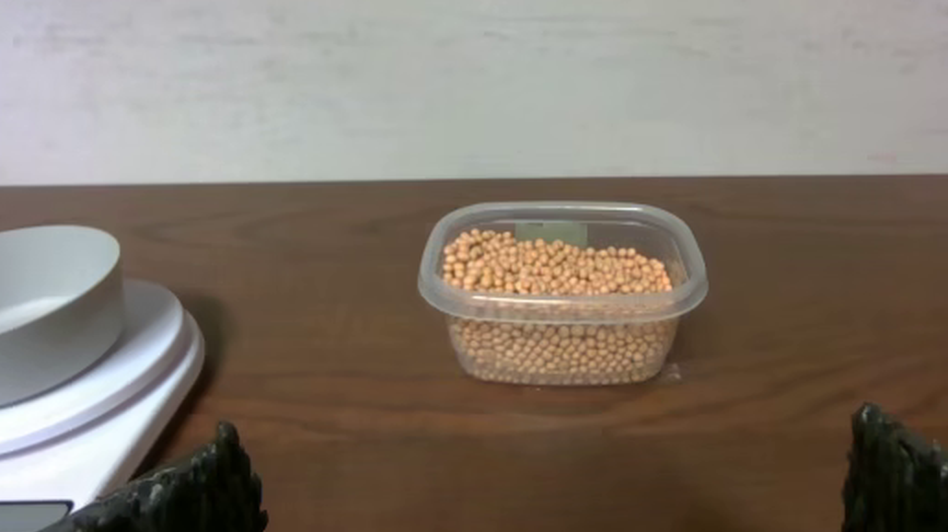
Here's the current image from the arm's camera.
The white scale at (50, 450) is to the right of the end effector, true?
No
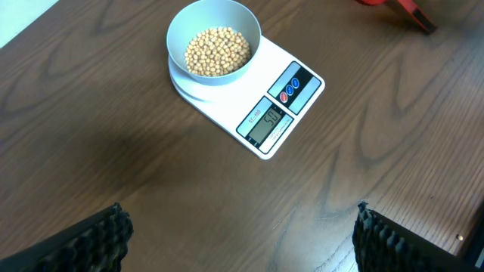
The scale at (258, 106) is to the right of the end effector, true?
Yes
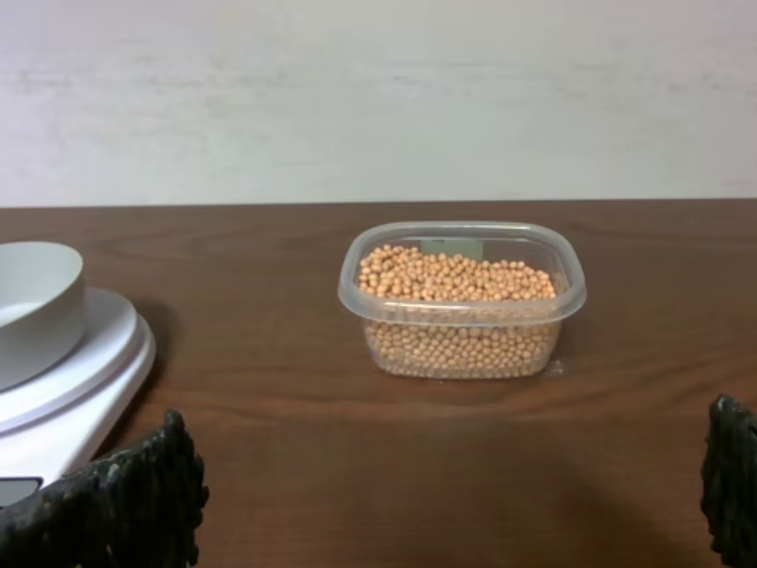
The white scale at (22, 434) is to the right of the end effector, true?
No
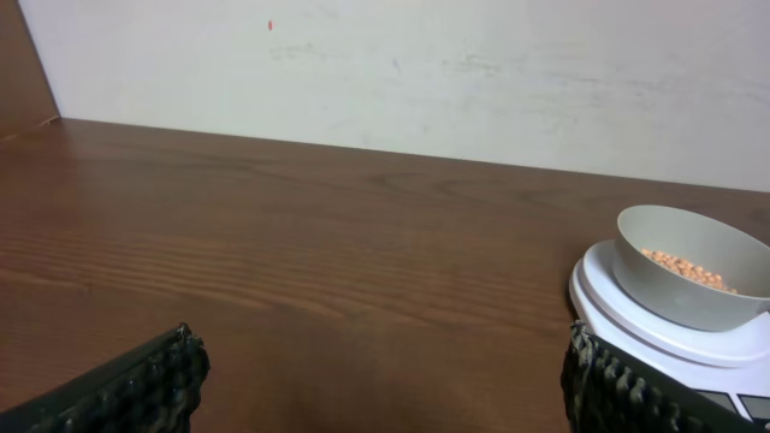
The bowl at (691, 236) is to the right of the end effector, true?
Yes
